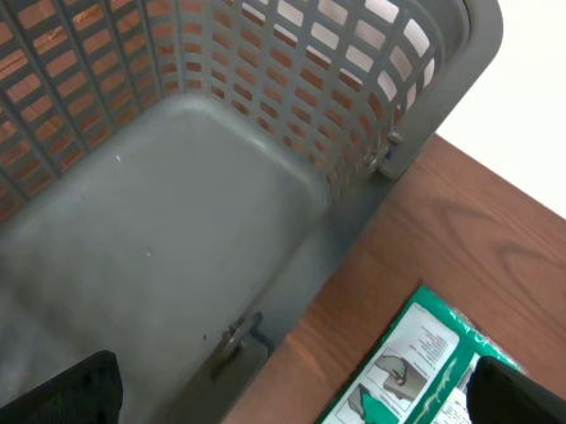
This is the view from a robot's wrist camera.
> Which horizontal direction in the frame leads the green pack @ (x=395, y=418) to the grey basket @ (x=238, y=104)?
Left
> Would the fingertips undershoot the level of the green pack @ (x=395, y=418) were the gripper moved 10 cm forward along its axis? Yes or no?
Yes
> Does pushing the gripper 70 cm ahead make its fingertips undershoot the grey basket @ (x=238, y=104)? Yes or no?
No
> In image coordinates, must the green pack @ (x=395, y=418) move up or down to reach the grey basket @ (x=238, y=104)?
Up
